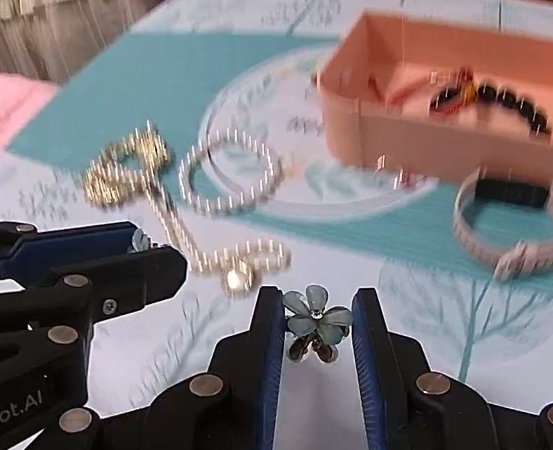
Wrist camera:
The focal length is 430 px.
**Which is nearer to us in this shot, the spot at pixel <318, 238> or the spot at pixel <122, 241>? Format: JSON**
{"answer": "spot at pixel <122, 241>"}

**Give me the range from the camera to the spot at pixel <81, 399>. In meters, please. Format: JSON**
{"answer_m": 0.075}

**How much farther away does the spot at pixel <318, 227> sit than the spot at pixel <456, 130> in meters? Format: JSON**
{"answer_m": 0.032}

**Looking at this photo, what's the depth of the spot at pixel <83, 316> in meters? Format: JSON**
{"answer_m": 0.094}

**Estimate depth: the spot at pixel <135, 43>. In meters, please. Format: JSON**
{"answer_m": 0.471}

